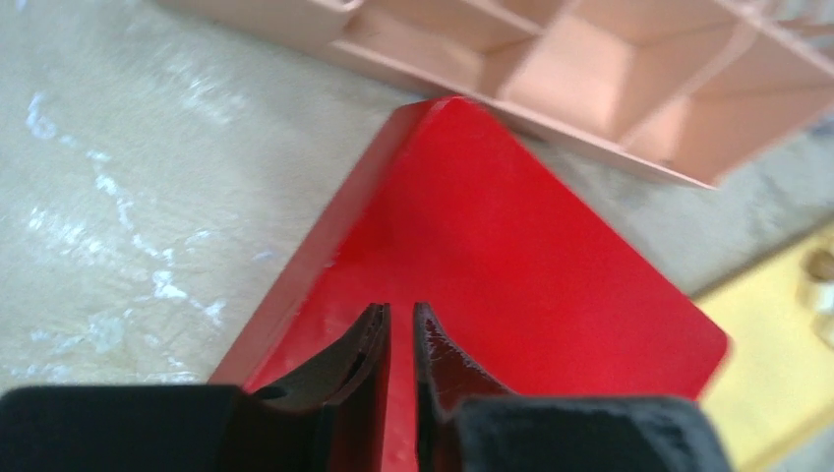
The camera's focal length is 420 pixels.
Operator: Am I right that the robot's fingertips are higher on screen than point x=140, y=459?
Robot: Yes
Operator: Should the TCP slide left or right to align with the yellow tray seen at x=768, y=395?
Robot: Right
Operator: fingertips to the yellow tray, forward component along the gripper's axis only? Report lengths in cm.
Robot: 7.7 centimeters
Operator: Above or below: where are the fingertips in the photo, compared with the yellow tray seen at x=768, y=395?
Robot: Above
